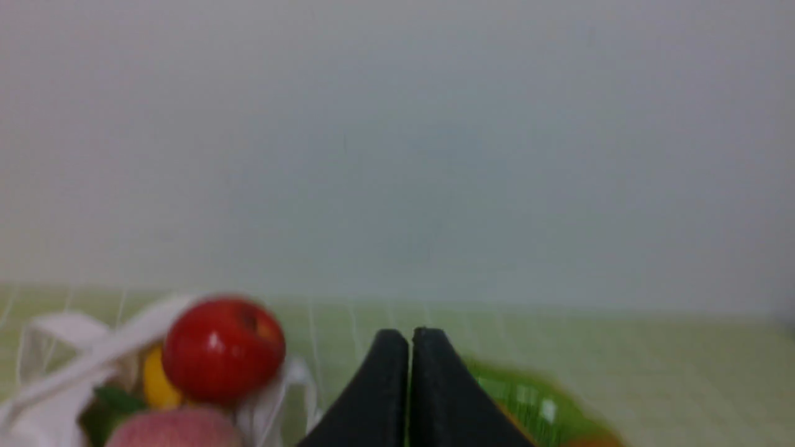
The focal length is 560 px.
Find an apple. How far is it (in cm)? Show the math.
Location: (222, 349)
Edges: (185, 313), (261, 389)
Apparent size = sqrt((261 - 185)**2 + (389 - 313)**2) = 107 px
Physical size ~ 7.1 cm
Depth = focal length * physical size / apparent size = 560 * 7.1 / 107 = 37.2 cm
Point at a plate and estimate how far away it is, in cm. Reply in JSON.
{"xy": [528, 397], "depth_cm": 55.5}
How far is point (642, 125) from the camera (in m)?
0.615
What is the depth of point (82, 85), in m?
0.470
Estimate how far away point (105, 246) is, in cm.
55.4
